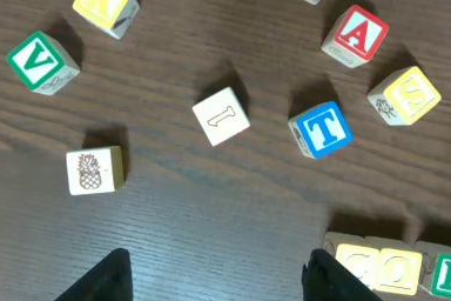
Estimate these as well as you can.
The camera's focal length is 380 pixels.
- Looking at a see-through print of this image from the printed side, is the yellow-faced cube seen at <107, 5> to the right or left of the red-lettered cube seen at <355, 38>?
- left
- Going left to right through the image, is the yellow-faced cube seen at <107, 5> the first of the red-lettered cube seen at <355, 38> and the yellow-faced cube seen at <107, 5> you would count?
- yes
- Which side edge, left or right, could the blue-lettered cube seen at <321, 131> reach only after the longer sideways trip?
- left
